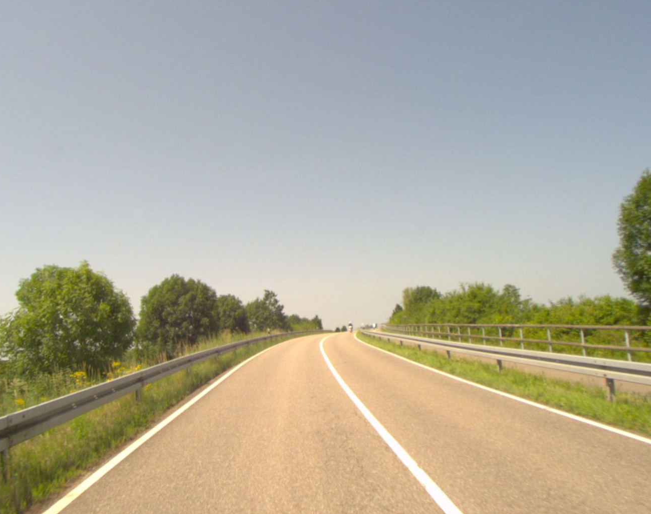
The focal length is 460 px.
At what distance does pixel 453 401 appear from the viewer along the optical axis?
9987 millimetres

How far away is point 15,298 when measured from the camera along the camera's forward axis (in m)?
14.8

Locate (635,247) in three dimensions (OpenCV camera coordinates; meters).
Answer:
(9.09, -0.17, 14.90)

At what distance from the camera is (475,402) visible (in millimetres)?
9896

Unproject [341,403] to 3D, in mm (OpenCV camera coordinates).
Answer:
(313, 3233, 9835)

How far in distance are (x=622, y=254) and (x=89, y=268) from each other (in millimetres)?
17651

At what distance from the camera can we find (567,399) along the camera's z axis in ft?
31.2

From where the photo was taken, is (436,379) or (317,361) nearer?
(436,379)

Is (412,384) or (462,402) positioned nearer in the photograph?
(462,402)

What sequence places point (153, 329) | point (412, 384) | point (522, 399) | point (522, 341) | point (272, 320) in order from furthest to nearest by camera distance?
point (272, 320)
point (153, 329)
point (522, 341)
point (412, 384)
point (522, 399)

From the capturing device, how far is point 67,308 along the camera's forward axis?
45.1ft

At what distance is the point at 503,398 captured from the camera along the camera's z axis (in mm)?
9742

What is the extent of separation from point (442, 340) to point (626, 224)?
17878 millimetres

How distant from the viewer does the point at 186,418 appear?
7688 millimetres

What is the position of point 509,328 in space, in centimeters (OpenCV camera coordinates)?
(838, 341, 2200)

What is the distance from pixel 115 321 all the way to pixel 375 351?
1689 centimetres

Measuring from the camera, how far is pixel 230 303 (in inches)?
1759

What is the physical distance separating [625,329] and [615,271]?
242 cm

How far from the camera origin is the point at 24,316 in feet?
51.2

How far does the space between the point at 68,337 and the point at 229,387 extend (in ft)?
22.3

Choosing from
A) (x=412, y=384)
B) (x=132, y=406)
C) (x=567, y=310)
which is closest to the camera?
(x=132, y=406)

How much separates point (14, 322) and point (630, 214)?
19.7 metres

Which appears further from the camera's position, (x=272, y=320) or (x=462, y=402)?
(x=272, y=320)
